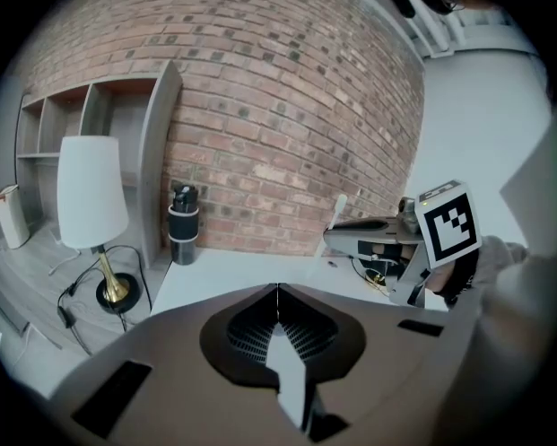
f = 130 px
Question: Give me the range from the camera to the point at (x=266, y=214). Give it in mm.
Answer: around 522 mm

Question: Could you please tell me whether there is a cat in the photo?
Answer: No, there is no cat in the photo.

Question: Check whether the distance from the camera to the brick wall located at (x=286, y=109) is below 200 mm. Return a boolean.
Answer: false

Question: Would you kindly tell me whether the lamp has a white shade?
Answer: Yes, the lamp has a white shade.

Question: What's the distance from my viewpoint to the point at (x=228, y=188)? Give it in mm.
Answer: around 435 mm

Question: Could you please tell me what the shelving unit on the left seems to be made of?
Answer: It seems to be made of wood or a wood-like board with a greyish finish.

